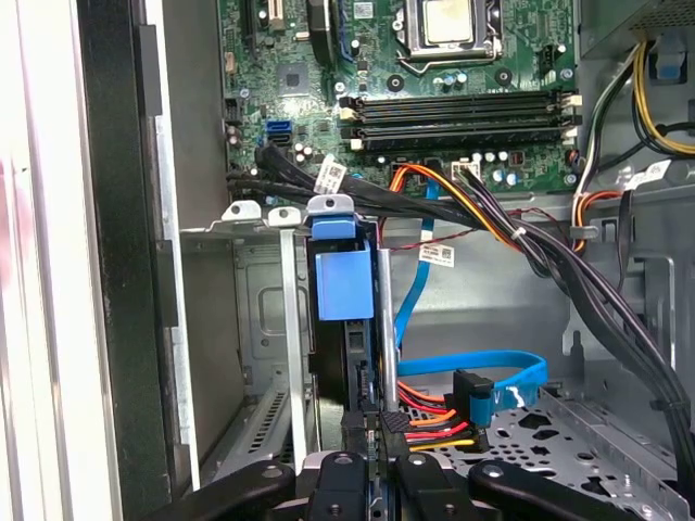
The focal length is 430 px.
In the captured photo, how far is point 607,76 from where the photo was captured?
30.3 centimetres

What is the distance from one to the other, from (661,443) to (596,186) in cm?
16.9

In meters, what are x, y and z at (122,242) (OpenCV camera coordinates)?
(-0.078, -0.008, 0.150)

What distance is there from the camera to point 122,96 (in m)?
0.147

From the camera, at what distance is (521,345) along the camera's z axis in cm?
32.4

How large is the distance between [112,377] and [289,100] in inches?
8.64

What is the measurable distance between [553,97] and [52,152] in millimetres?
368

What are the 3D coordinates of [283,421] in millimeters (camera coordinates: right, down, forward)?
(-37, 92, 256)

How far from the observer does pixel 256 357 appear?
31.8cm

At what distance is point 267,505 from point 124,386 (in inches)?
3.29

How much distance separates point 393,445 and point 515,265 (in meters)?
0.231

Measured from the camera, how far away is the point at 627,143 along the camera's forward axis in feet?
0.999

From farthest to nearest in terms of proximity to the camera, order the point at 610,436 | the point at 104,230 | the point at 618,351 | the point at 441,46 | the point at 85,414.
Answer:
the point at 85,414, the point at 441,46, the point at 610,436, the point at 618,351, the point at 104,230

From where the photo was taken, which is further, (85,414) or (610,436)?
(85,414)

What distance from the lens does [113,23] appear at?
0.478ft

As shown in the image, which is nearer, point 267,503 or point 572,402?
point 267,503

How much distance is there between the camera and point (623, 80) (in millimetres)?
286

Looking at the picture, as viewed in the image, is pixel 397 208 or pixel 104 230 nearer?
pixel 104 230

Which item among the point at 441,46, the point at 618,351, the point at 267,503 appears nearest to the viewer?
the point at 267,503

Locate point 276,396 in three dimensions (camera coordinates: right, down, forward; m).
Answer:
(-0.048, 0.091, 0.301)

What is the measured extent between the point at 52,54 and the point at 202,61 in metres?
0.153

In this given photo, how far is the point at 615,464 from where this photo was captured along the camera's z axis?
217 mm

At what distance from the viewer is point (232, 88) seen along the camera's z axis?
0.300m
